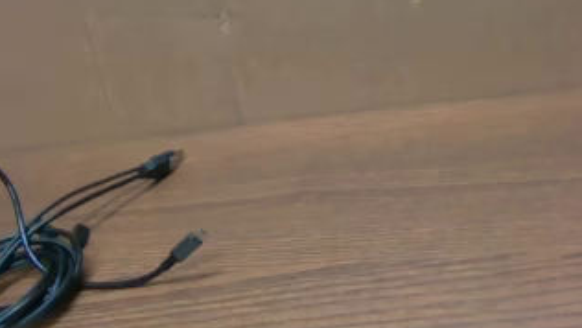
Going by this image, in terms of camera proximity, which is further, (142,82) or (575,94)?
(142,82)

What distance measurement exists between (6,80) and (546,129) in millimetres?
570

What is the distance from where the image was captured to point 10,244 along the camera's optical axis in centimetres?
45.9

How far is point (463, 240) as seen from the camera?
16.13 inches

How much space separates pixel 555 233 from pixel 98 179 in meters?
0.421

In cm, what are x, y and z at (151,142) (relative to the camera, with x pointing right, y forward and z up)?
(-15.3, 65.7, 2.4)

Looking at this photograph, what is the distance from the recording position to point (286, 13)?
1.957ft

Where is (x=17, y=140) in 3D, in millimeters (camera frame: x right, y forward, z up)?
(-326, 707, 28)

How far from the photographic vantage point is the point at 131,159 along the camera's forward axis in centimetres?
63.2

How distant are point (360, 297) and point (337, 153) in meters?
0.199

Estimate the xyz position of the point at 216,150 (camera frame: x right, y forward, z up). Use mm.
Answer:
(-76, 611, 14)

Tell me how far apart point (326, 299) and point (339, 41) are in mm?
305

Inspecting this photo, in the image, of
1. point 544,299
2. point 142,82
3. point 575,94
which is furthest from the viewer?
point 142,82

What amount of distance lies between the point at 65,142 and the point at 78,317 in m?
0.340

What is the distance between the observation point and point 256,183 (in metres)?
0.531

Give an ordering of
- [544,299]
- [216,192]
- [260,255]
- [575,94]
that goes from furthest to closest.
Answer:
[575,94]
[216,192]
[260,255]
[544,299]

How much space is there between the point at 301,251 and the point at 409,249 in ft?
0.252

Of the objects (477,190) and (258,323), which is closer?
(258,323)

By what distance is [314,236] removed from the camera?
0.445 meters

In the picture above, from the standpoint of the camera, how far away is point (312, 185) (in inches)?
20.19

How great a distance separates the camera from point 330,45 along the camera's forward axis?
60.5 cm

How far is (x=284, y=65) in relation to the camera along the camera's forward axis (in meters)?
0.622

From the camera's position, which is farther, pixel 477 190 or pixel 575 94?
pixel 575 94
